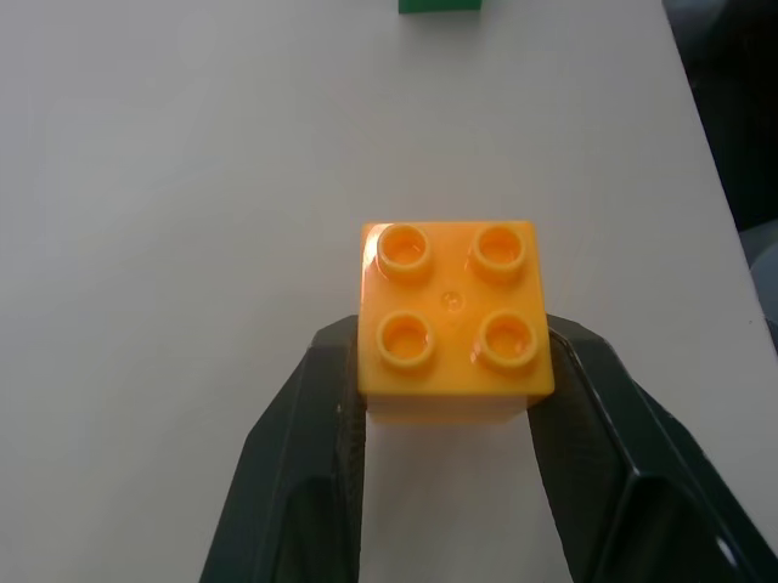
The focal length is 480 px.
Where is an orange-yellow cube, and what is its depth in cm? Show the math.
Pixel: (452, 345)
Opposite edges: (359, 322), (546, 322)
Apparent span = 546 − 359 = 187 px
Actual span ≈ 3.2 cm
Distance = focal length × actual span ÷ apparent span = 480 × 3.2 ÷ 187 = 8.2 cm
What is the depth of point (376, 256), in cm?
8.7
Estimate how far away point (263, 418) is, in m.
0.069
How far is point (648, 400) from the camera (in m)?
0.067
